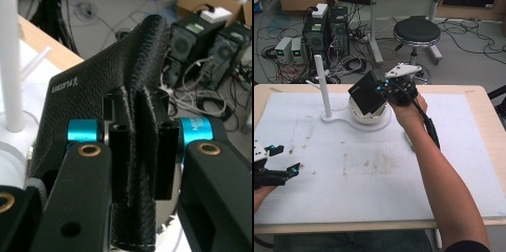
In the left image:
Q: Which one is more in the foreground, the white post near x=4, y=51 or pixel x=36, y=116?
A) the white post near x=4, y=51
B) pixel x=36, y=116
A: A
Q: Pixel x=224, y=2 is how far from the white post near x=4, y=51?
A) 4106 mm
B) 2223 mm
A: B
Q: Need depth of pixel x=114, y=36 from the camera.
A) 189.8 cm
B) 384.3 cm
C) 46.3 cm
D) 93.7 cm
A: A
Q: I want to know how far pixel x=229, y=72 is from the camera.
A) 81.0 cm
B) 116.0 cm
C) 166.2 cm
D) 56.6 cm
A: C
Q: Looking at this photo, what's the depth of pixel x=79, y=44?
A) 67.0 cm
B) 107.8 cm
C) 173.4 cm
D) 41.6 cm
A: C
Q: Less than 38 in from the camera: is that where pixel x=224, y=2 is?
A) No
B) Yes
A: A
